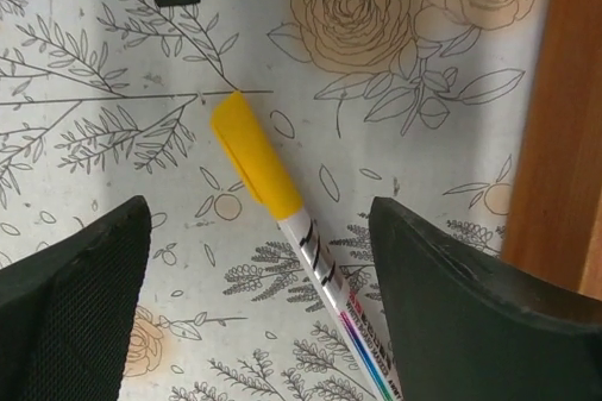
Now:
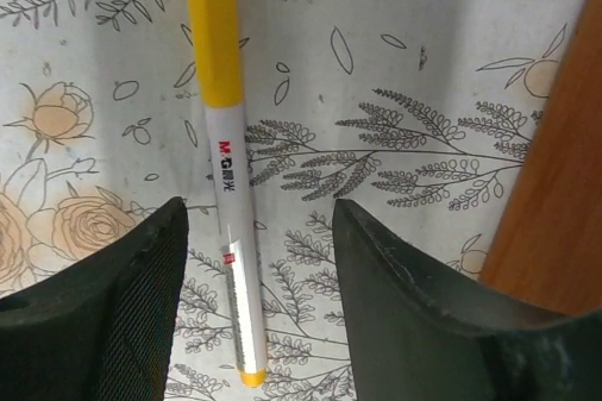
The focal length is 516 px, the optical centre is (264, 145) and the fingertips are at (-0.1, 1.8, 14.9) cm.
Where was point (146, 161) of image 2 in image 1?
[173, 279]
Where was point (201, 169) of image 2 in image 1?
[219, 286]
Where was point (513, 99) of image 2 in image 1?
[477, 217]
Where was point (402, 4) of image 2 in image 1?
[374, 144]
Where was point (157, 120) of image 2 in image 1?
[182, 245]
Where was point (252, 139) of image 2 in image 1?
[261, 259]
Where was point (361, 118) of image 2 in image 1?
[350, 238]
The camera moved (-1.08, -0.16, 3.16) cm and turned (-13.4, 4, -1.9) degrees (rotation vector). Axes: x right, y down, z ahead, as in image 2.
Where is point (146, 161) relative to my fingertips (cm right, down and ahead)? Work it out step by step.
In image 1: (173, 279)
Lens distortion: small
Without the rotation = (173, 279) rotated by (13.4, -4, 1.9) degrees = (136, 153)
Shift in x = 136 - 146 = -10 px
Pixels from centre = 136 - 264 = -128 px
Depth = (focal length * move right - pixels from centre * move ahead) / shift = (516 * (-1.08) - (-128) * 3.16) / (-10) = (-557.28 - (-404.48)) / (-10) = -152.8 / (-10) = 15.3 cm
Right of the camera = (x - centre x) * depth / focal length = (146 - 264) * 15.3 / 516 = -3.5 cm
Down from the camera = (y - centre y) * depth / focal length = (161 - 145) * 15.3 / 516 = 0.5 cm
From the fingertips = (right, down, depth) - fingertips = (-3.5, 0.5, 15.3) - (-0.1, 1.8, 14.9) = (-3.4, -1.3, 0.4) cm
Between the fingers? maybe
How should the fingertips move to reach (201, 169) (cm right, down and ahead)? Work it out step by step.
In image 1: (219, 286)
Lens distortion: small
Without the rotation = (219, 286) rotated by (13.4, -4, 1.9) degrees = (182, 161)
Shift in x = 182 - 201 = -19 px
Pixels from centre = 182 - 264 = -82 px
Depth = (focal length * move right - pixels from centre * move ahead) / shift = (516 * (-1.08) - (-82) * 3.16) / (-19) = (-557.28 - (-259.12)) / (-19) = -298.16 / (-19) = 15.7 cm
Right of the camera = (x - centre x) * depth / focal length = (201 - 264) * 15.7 / 516 = -1.9 cm
Down from the camera = (y - centre y) * depth / focal length = (169 - 145) * 15.7 / 516 = 0.7 cm
From the fingertips = (right, down, depth) - fingertips = (-1.9, 0.7, 15.7) - (-0.1, 1.8, 14.9) = (-1.8, -1.1, 0.8) cm
Between the fingers? maybe
